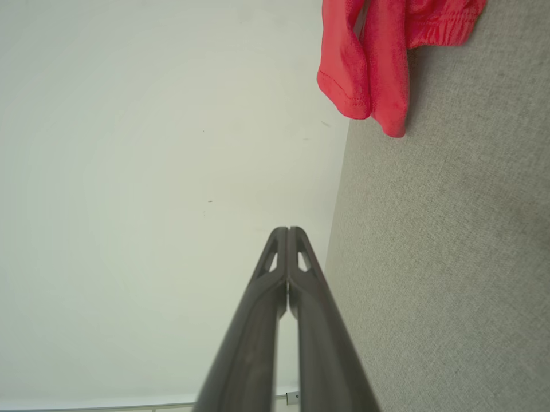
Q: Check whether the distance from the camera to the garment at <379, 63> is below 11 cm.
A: No.
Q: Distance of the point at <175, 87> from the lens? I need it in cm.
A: 49.4 cm from the camera.
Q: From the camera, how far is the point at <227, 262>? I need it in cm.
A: Approximately 68.2 cm.
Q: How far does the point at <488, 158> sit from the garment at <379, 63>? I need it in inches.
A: Just about 3.6 in.
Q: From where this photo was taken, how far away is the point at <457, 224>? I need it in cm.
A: It's roughly 15.9 cm from the lens.
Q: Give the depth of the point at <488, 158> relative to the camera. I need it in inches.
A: Approximately 5.4 in.
